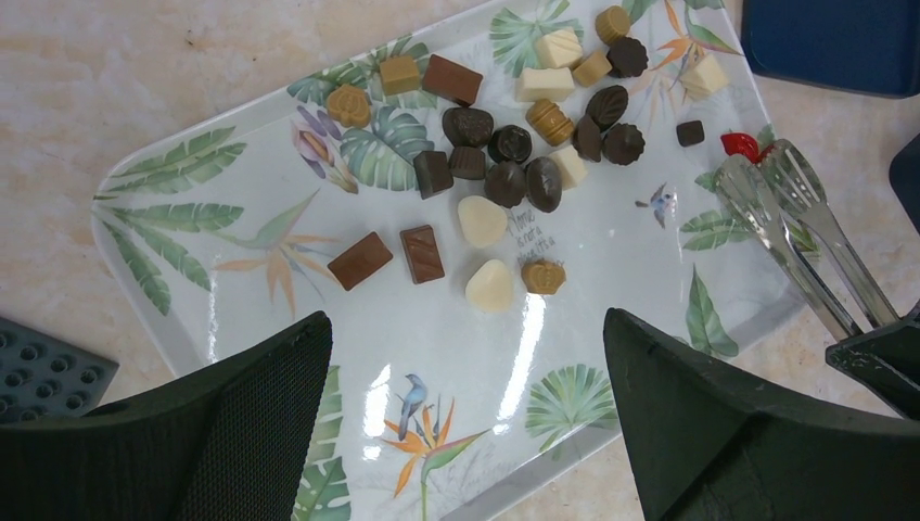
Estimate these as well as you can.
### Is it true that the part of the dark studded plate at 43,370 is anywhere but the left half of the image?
no

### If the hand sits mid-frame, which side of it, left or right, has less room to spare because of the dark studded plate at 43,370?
left

